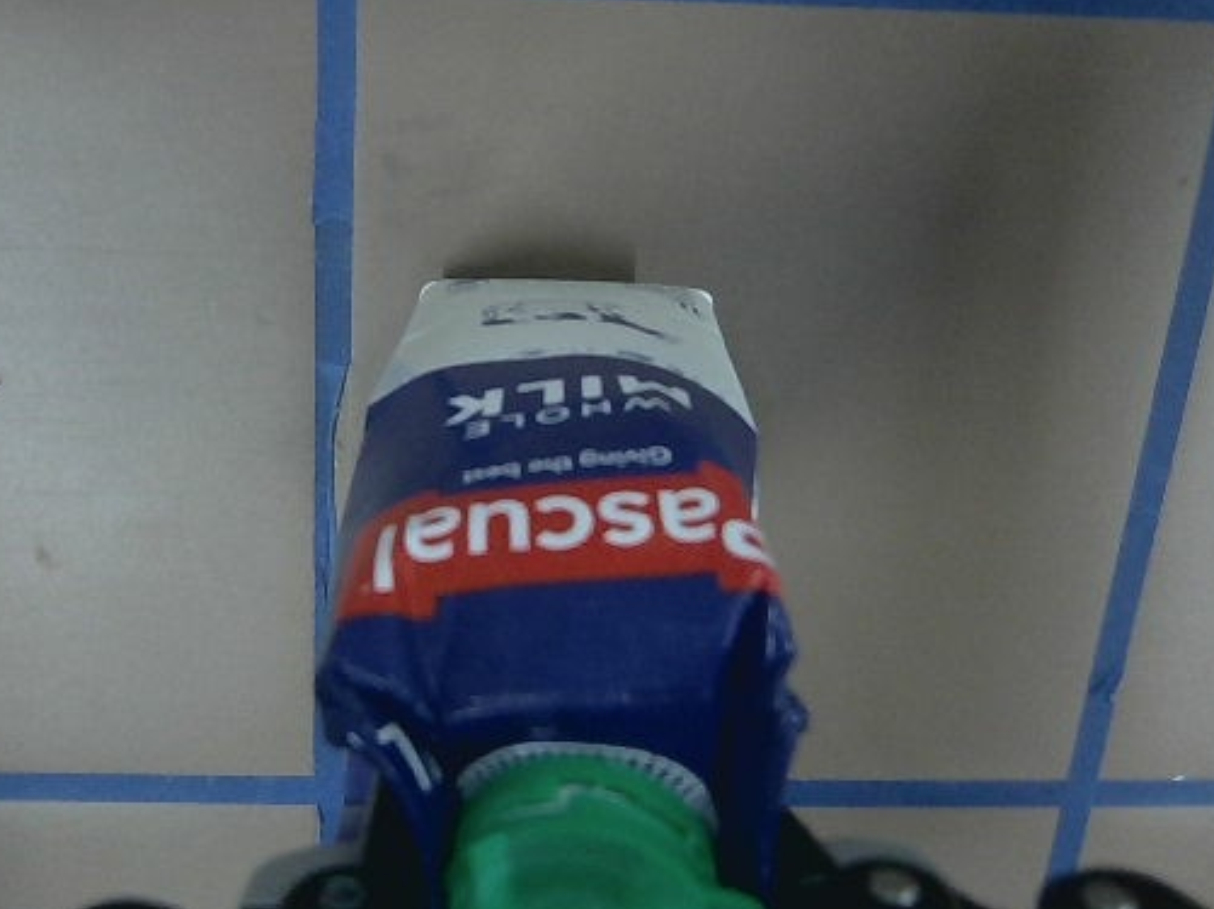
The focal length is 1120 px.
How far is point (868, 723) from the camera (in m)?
0.349
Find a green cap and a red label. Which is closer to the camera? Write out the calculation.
Green cap: at (580, 866), depth ≈ 11.7 cm
Red label: at (682, 522), depth ≈ 15.0 cm
Compare the depths: 11.7 < 15.0
Closer to the camera: green cap
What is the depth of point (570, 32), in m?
0.286
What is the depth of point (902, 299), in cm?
31.0
